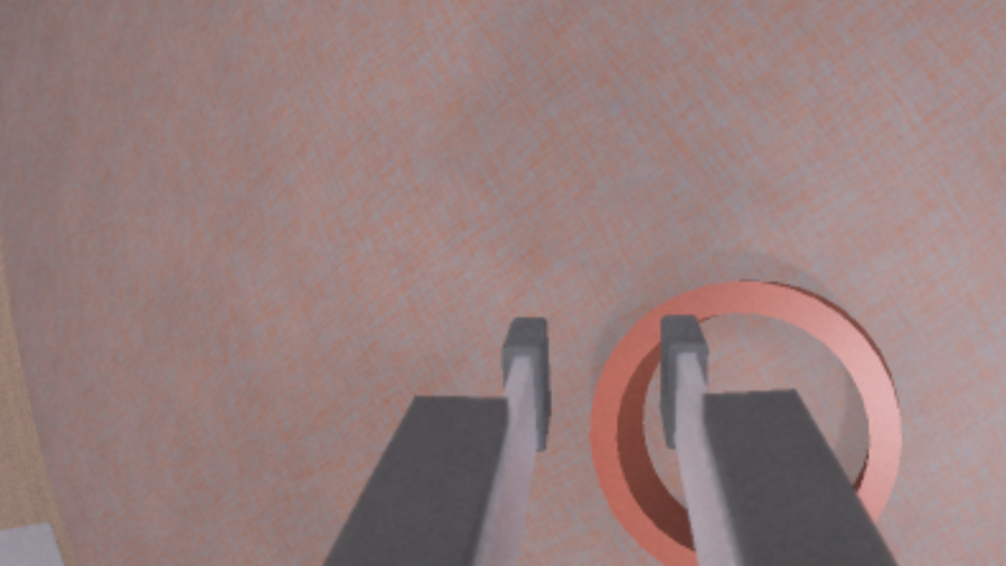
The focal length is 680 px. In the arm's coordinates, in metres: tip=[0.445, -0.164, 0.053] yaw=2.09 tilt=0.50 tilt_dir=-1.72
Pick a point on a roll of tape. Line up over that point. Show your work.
Roll of tape: pixel (631, 389)
Where the gripper would land: (717, 330)
Gap right in the picture ~ -0.023 m
Gap up in the picture ~ -0.017 m
Picture right, in the arm's axes = (cos(yaw), sin(yaw)) = (cos(2.09), sin(2.09)) = (-0.496, 0.868)
Picture up, in the arm's axes = (-sin(yaw), cos(yaw)) = (-0.868, -0.496)
Move = gap right * picture right + gap up * picture up = -0.023 * (-0.496, 0.868) + (-0.017) * (-0.868, -0.496) = (0.026, -0.012) m
Target = tip + move = (0.445, -0.164) + (0.026, -0.012) = (0.471, -0.176) m
Distance to move = sqrt(0.026**2 + (-0.012)**2) = 0.029 m
Lined up to begin with (within 0.02 m)? 0.029 >= 0.02, so no
